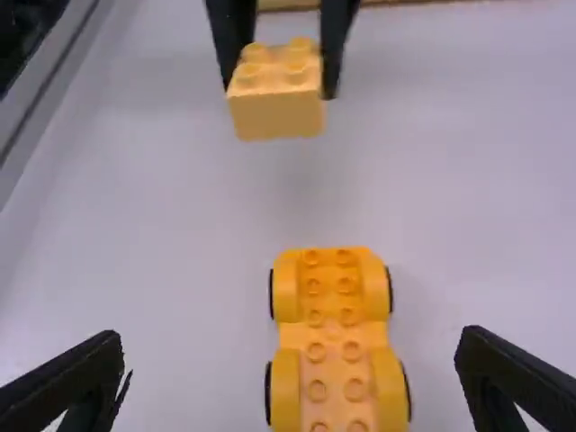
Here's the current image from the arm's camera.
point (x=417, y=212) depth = 223 millimetres
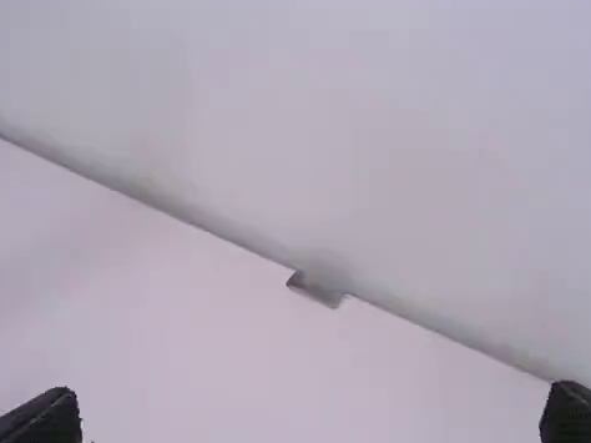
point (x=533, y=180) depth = 423 millimetres
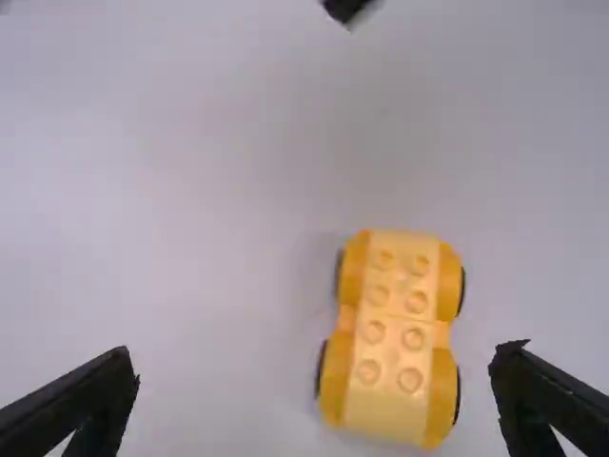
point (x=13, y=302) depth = 209 millimetres
